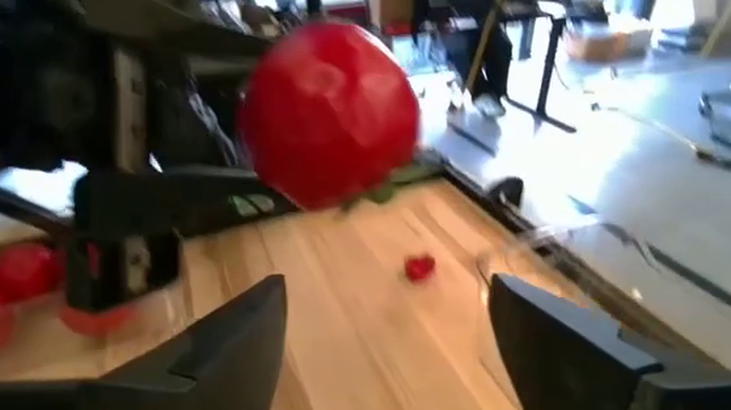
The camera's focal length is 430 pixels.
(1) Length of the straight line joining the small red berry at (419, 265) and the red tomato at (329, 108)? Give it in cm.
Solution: 37.9 cm
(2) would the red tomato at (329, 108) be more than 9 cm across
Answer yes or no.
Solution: no
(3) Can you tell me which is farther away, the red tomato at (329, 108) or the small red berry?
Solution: the small red berry
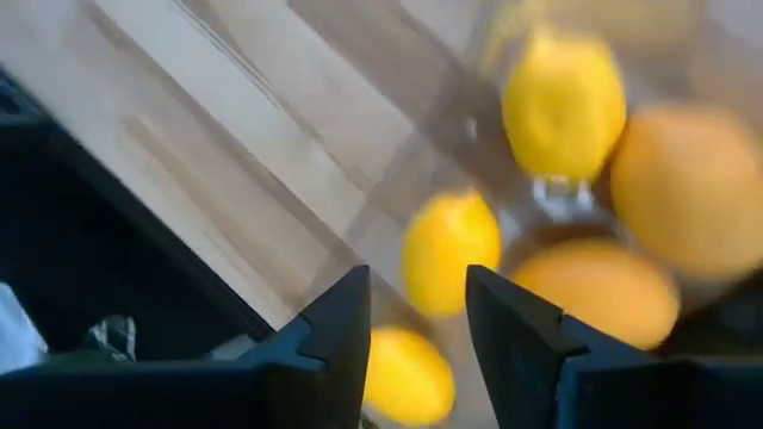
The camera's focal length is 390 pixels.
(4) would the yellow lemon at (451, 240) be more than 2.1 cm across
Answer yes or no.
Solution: yes
